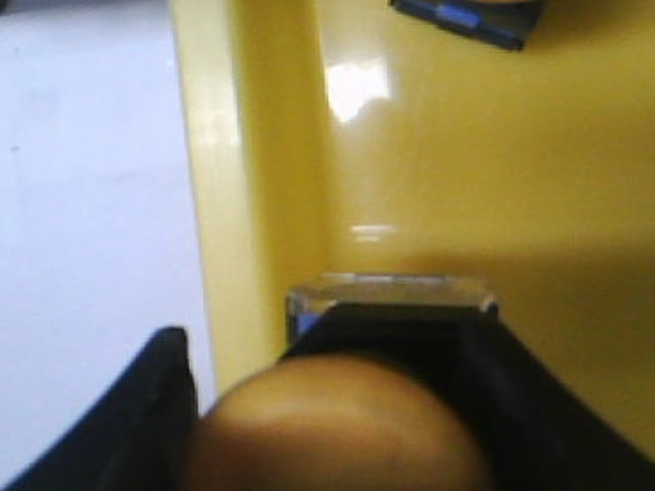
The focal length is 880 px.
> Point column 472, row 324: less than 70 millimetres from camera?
no
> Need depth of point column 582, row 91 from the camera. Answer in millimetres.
around 195 millimetres
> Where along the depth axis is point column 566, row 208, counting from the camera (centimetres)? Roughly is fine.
around 20 centimetres
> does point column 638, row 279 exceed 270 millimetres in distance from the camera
no
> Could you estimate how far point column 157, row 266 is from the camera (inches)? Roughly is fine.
around 8 inches
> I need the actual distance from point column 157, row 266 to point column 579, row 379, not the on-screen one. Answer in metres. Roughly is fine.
around 0.10 metres
